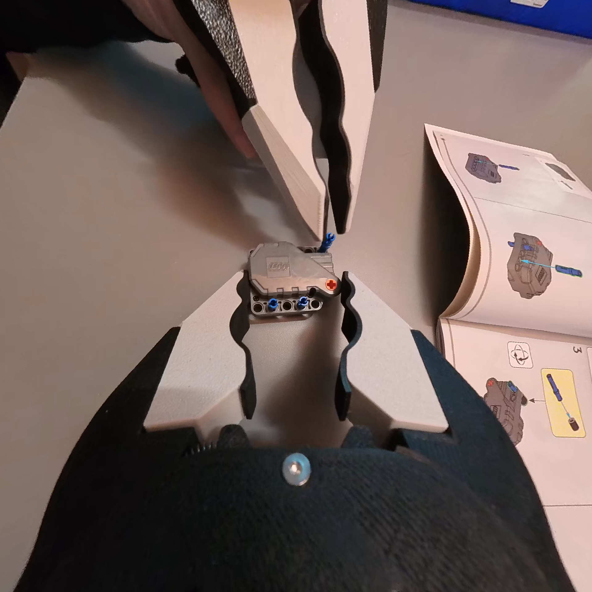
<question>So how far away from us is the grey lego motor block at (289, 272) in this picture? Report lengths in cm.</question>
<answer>Depth: 13.4 centimetres.</answer>
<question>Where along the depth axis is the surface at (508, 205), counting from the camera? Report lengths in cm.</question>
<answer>I'd say 16.1 centimetres.</answer>
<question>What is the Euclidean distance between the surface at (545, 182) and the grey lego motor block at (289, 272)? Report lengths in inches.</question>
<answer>Close to 8.4 inches.</answer>
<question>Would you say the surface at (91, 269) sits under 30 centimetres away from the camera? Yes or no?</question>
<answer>Yes.</answer>
